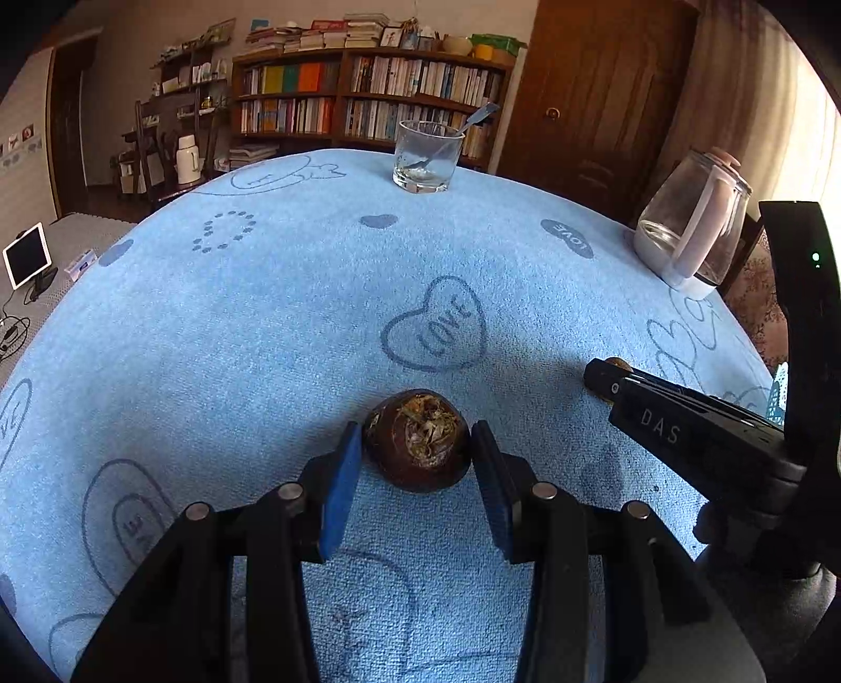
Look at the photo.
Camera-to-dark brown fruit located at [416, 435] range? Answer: 10.9 cm
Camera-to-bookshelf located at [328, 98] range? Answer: 132.1 cm
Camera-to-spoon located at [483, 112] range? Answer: 25.4 cm
